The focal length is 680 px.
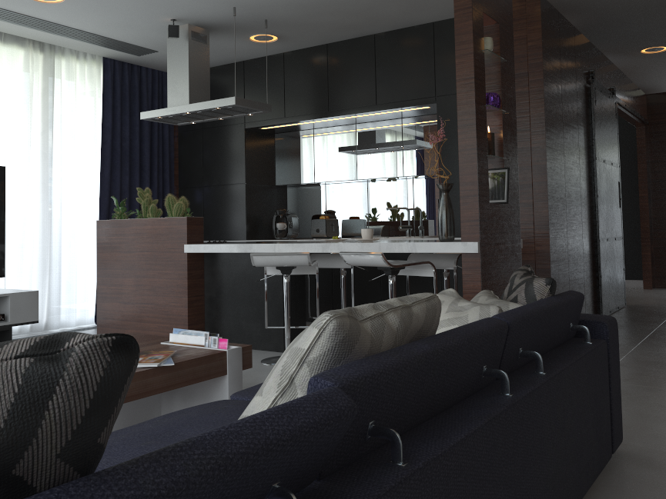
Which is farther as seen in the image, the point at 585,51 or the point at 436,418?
the point at 585,51

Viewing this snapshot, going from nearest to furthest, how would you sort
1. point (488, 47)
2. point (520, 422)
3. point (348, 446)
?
1. point (348, 446)
2. point (520, 422)
3. point (488, 47)

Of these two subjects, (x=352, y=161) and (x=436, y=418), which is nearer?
(x=436, y=418)

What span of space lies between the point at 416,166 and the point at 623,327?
7.16 feet

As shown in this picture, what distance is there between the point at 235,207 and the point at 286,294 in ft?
8.18

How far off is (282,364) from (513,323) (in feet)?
2.51

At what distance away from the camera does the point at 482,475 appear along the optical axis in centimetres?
141

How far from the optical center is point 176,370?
2664 millimetres

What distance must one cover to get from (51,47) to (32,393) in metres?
6.13

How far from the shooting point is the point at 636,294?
820cm

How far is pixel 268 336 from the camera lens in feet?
15.9

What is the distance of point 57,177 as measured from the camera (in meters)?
6.07

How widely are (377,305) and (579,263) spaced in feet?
15.4

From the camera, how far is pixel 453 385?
151cm

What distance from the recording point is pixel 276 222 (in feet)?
22.2

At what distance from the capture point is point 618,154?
700 centimetres

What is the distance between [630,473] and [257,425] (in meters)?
1.93

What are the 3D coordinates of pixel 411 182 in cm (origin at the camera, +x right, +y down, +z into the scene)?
(74, -64, 642)

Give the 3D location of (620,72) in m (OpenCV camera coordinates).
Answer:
(3.20, -1.97, 7.47)

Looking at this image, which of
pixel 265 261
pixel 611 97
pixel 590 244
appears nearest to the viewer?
pixel 265 261

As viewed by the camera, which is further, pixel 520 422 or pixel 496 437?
pixel 520 422

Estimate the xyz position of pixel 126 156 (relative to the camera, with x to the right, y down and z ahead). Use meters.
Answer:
(-2.04, -0.92, 6.63)

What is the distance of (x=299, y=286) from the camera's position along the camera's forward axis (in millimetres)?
4928
